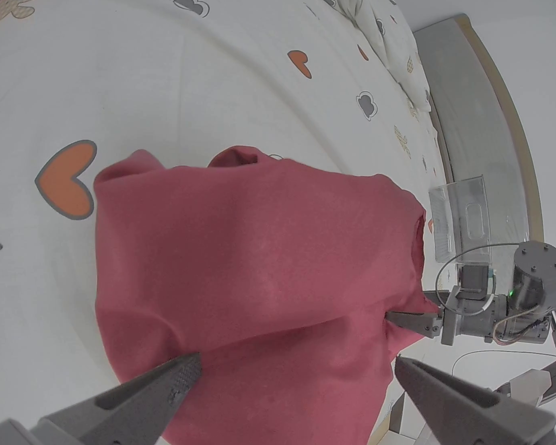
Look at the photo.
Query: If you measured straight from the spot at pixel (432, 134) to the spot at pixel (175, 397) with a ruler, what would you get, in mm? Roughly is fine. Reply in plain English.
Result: About 1011 millimetres, straight-line.
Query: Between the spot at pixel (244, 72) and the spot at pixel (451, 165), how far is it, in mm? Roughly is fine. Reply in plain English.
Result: My estimate is 996 millimetres.
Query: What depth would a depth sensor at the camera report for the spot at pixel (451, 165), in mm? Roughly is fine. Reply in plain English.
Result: I'd say 750 millimetres.
